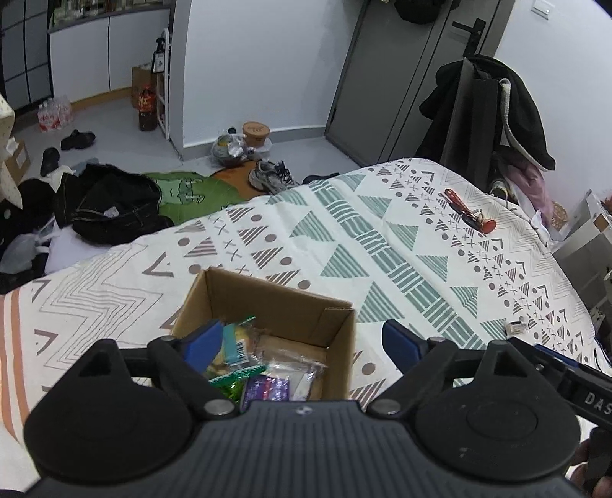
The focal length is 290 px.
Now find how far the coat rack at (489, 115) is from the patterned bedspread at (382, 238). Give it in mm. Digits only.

515

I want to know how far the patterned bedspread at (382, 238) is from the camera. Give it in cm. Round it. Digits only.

48

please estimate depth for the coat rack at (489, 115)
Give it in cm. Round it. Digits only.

58

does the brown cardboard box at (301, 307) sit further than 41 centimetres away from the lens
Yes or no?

no

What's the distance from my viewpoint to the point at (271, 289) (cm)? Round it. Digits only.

27

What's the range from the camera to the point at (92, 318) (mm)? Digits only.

279

